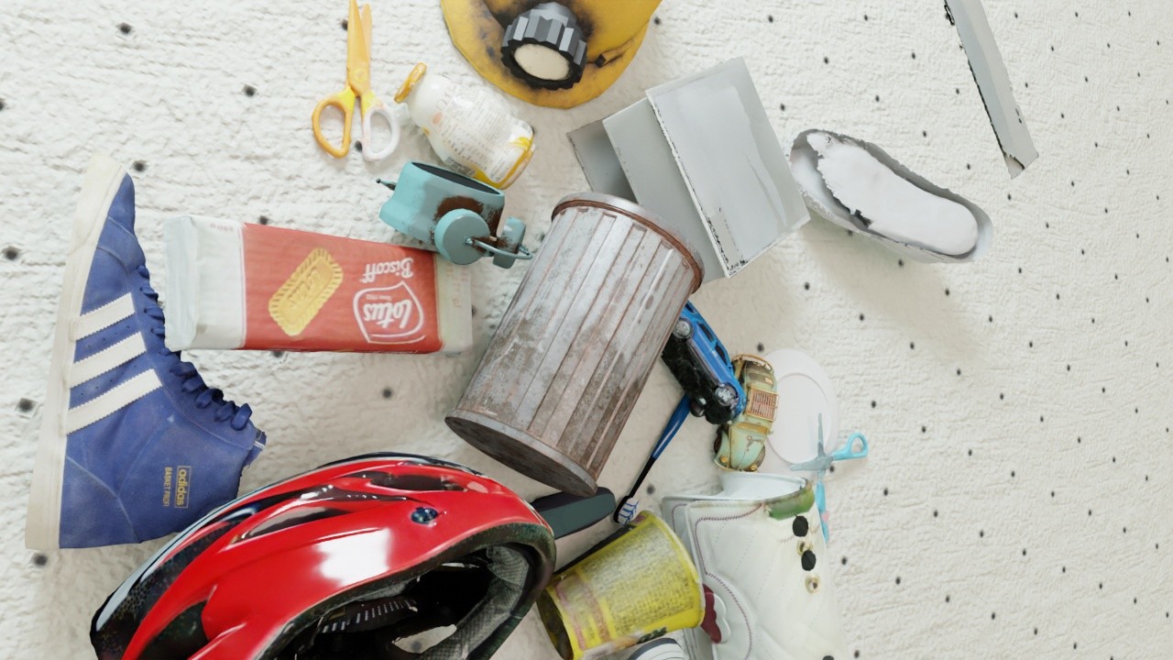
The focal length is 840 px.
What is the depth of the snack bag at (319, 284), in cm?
55.5
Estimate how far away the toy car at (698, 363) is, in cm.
73.2
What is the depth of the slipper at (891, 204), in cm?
87.0
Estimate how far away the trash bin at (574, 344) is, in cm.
64.2
